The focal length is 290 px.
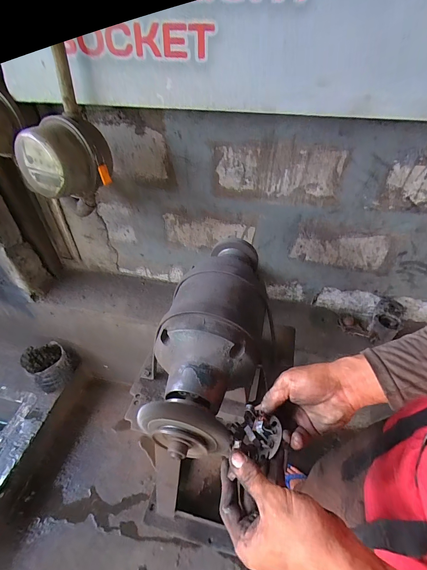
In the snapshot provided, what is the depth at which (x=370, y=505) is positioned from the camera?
0.397m

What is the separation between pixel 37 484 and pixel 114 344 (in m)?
0.593

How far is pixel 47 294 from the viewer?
1.121m

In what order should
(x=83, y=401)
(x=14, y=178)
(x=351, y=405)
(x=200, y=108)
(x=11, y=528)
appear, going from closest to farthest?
(x=351, y=405), (x=200, y=108), (x=14, y=178), (x=11, y=528), (x=83, y=401)

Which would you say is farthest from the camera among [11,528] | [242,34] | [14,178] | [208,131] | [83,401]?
[83,401]

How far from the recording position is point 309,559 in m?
0.238

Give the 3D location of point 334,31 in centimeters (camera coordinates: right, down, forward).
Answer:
(16.9, -35.5, 40.1)

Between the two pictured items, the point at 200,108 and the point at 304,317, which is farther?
the point at 304,317

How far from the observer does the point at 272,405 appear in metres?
0.365

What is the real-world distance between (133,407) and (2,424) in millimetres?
1289

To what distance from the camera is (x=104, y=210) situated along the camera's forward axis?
3.210ft

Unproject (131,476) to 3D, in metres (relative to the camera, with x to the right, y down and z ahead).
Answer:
(-0.327, 0.764, 1.140)

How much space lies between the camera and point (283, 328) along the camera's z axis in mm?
672

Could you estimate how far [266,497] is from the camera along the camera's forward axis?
269 mm

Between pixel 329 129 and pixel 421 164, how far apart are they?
24.0cm

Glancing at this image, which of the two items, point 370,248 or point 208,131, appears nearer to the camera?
point 208,131

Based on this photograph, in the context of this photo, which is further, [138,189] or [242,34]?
[138,189]

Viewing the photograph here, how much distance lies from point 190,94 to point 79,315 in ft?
2.801

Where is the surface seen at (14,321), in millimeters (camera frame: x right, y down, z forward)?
(-868, 160, 1244)

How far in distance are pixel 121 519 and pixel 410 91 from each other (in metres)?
1.497

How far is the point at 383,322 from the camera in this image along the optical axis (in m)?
0.901

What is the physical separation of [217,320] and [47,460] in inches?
46.77

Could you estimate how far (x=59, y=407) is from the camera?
4.077ft
